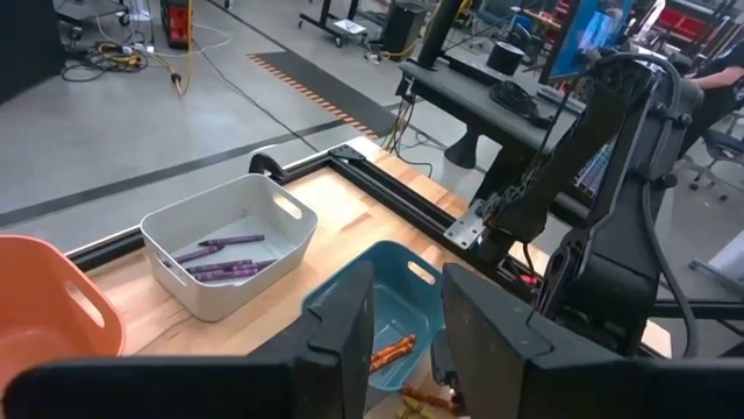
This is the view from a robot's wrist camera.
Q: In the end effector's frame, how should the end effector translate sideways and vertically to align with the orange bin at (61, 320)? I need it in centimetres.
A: Left by 32.6cm / down by 17.3cm.
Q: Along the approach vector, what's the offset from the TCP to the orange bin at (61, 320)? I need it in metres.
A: 0.216m.
